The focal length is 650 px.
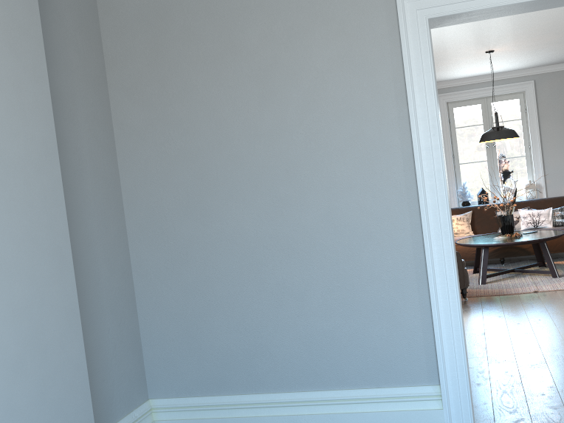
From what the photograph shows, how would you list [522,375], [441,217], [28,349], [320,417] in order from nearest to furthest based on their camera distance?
[28,349] → [441,217] → [320,417] → [522,375]

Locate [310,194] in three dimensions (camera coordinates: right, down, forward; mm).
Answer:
(140, -83, 3197)

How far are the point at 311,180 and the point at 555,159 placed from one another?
7.51 metres

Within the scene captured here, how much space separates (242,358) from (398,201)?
1127 mm

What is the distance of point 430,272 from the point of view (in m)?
3.02

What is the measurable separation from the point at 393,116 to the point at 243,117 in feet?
2.44

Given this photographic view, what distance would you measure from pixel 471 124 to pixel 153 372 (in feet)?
25.1

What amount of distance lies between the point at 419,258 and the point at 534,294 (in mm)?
4099

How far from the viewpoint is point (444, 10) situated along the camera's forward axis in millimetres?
2954

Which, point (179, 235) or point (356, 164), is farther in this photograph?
point (179, 235)

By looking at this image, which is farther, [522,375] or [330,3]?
[522,375]

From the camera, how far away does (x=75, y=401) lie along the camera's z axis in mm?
2448

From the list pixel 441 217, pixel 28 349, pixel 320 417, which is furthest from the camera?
pixel 320 417

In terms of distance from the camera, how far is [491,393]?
389 centimetres

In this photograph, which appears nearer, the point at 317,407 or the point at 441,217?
the point at 441,217

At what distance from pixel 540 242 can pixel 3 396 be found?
253 inches

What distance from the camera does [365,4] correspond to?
307 cm

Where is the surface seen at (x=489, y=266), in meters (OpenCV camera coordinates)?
(2.81, 0.75, 8.74)

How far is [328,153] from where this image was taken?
316 cm

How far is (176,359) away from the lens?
345 centimetres

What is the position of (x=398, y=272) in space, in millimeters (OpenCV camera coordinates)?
(556, 293, 3101)

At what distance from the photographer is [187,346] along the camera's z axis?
3428 mm

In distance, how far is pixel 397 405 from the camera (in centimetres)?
312
